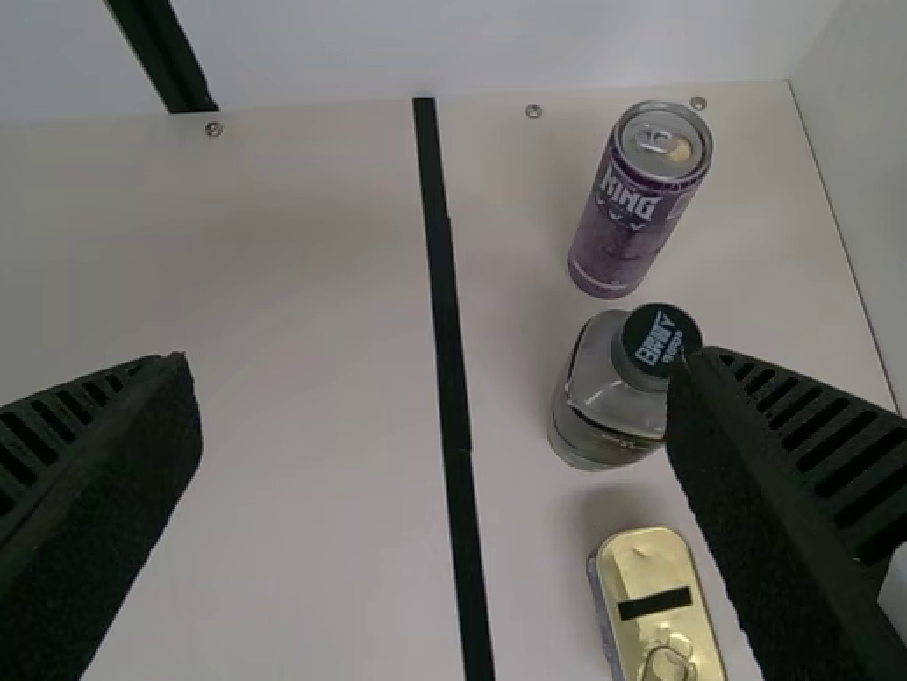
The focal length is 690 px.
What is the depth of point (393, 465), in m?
0.450
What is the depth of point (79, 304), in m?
0.483
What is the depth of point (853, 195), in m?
0.515
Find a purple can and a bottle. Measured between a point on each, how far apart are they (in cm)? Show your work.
Purple can: at (653, 167), depth ~ 36.8 cm
Bottle: at (611, 395), depth ~ 33.9 cm
Difference in the image plane ~ 12.2 cm
Depth difference = 36.8 - 33.9 = 2.9 cm
Total distance = sqrt(difference in the image plane**2 + depth difference**2) = sqrt(12.2**2 + 2.9**2) = 12.5 cm
